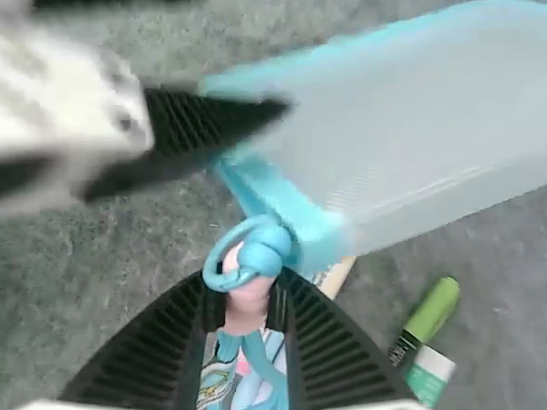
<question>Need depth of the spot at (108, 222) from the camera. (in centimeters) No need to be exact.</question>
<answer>Around 23 centimeters</answer>
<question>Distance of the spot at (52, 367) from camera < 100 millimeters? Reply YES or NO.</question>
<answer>NO</answer>
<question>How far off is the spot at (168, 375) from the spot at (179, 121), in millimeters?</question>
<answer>Around 62 millimeters</answer>
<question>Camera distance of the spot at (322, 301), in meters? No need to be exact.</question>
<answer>Around 0.11 meters</answer>
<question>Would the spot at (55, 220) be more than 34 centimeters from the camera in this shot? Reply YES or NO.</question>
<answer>NO</answer>
